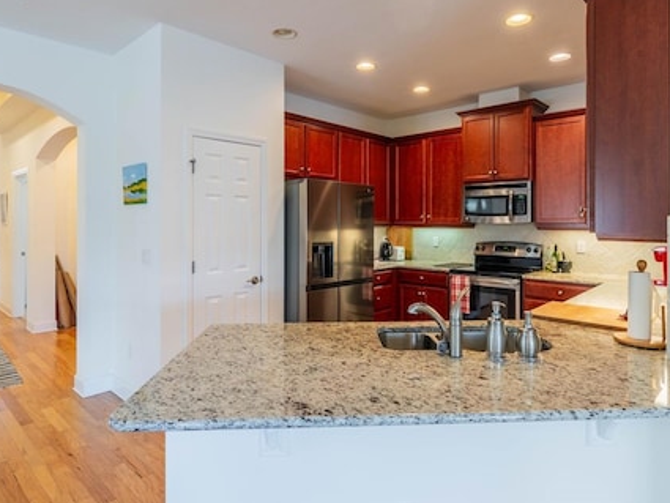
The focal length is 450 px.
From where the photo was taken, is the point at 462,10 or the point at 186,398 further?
the point at 462,10

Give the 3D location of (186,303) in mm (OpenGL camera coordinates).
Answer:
(-1012, -346, -3180)

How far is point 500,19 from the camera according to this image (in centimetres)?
271

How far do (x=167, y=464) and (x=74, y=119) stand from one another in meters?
2.98

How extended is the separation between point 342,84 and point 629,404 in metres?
3.62

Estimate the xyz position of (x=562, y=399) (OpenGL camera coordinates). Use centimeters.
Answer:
(60, -39, -119)

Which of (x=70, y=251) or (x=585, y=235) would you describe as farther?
(x=70, y=251)

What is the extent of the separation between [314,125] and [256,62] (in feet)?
3.44

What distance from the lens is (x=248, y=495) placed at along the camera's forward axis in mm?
1468

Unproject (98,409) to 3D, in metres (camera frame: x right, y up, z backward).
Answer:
(-1.72, -1.14, -3.47)

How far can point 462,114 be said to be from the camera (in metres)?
4.48

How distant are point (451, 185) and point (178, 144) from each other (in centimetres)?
292

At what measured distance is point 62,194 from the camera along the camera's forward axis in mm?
6407

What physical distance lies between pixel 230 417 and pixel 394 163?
4.52 m

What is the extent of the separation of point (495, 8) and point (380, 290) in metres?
2.95

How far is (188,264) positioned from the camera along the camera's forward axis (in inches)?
125

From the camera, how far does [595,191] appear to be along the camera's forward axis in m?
1.68

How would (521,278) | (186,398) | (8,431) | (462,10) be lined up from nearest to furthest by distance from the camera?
(186,398), (462,10), (8,431), (521,278)

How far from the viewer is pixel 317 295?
3826mm

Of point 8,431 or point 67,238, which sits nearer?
point 8,431

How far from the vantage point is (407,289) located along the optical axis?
16.1 feet

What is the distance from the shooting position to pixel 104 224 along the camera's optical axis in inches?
144

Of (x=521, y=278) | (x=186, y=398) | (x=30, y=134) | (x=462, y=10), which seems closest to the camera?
(x=186, y=398)
